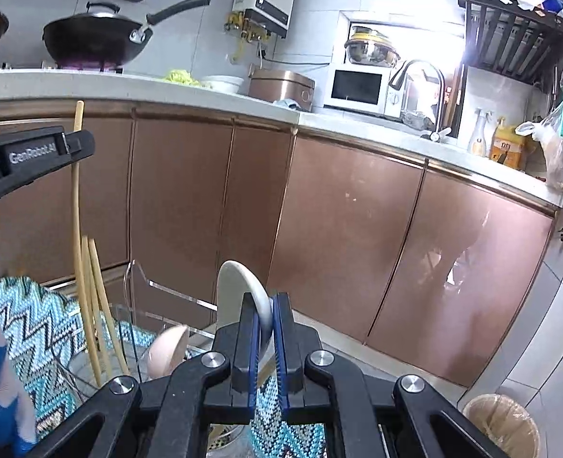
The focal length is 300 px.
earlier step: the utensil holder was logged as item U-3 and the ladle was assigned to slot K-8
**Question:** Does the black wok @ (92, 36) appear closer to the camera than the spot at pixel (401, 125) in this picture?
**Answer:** Yes

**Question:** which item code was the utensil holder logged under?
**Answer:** U-3

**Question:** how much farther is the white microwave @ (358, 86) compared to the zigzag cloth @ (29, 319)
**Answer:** ~101.7 cm

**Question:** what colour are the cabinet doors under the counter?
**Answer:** they're a shiny brown.

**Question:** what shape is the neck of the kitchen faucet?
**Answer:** it's curved over like a hook.

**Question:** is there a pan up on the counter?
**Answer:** yes, there is

